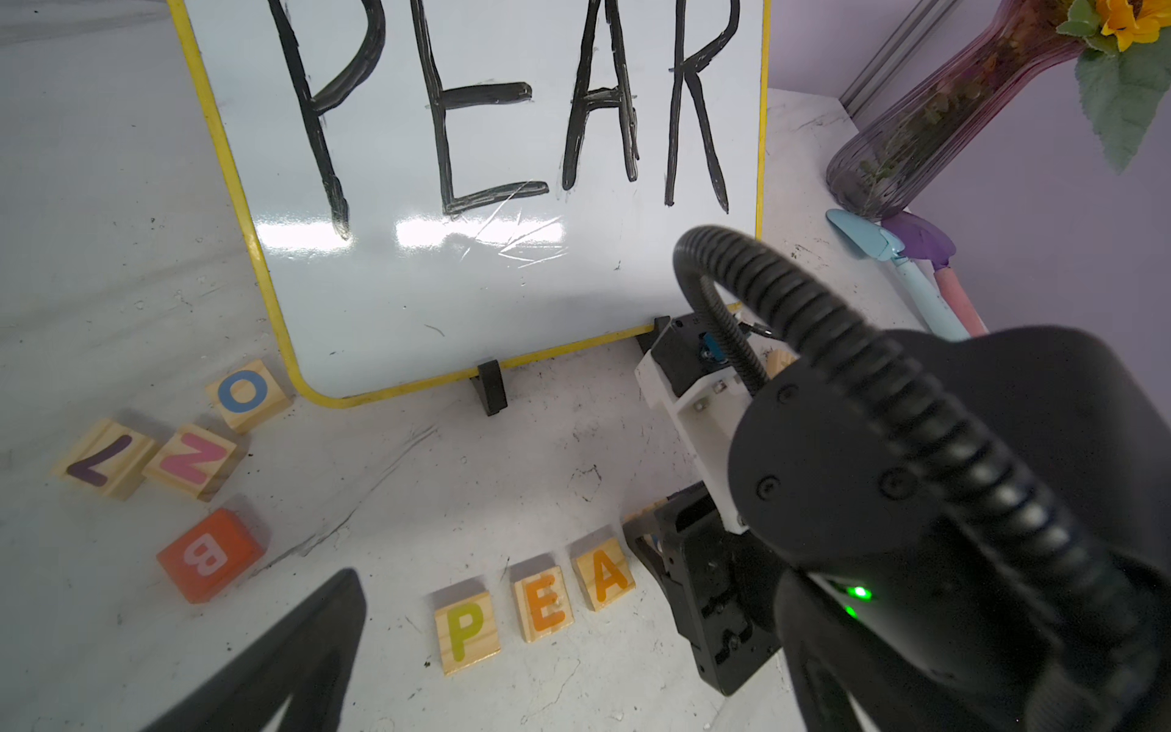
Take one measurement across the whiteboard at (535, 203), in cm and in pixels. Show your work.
Real size ≈ 34.3 cm
Opposite edges: (235, 203), (756, 203)
Apparent size = 756 − 235 = 521 px
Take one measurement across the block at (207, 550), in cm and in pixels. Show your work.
Real size ≈ 3.2 cm
Opposite edges: (191, 529), (230, 581)
Apparent size = √((230 − 191)² + (581 − 529)²) = 65 px
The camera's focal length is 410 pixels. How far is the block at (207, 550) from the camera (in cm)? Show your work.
Depth = focal length × real size ÷ apparent size = 410 × 3.2 ÷ 65 = 20.2 cm
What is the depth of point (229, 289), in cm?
27.0
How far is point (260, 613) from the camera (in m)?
0.211
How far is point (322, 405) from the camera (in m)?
0.237
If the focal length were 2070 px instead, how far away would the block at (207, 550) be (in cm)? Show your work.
Depth = focal length × real size ÷ apparent size = 2070 × 3.2 ÷ 65 = 101.9 cm
